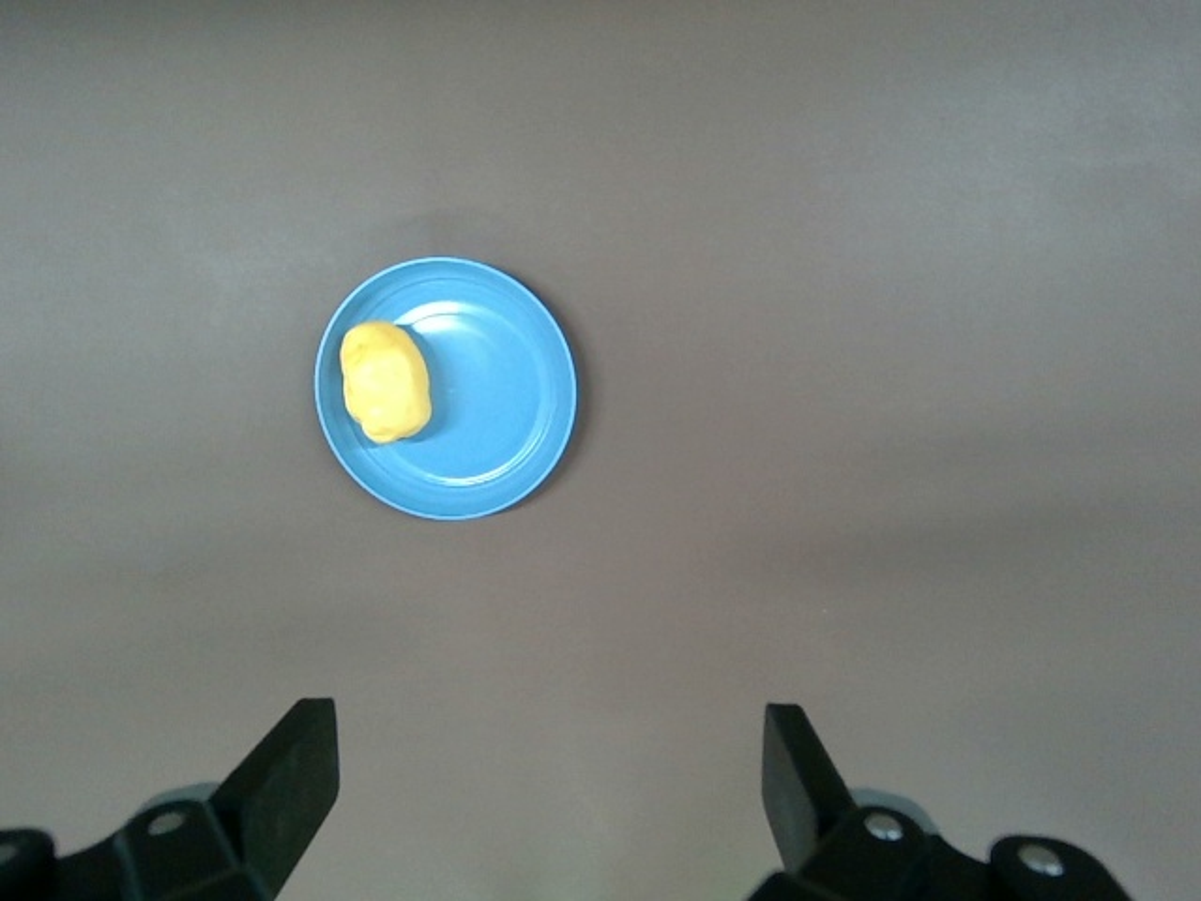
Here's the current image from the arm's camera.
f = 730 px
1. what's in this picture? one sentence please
a lumpy yellow object sits on the left side of a round blue plate on a plain grey-brown surface, with two black gripper fingers at the bottom of the view.
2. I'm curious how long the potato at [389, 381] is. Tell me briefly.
I'd guess 8.7 cm.
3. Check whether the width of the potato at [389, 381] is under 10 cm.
Yes.
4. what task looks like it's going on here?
it looks like a gripper is either putting an object onto a dish or about to pick it up, though a single photo can't show which.
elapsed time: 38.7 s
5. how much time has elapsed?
38.7 seconds have elapsed.
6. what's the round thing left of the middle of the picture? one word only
plate
